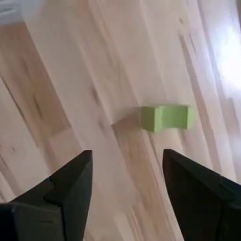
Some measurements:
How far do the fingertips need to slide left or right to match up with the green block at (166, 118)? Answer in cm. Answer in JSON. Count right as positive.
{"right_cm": 6.3}
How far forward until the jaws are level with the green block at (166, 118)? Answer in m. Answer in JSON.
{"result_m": 0.174}
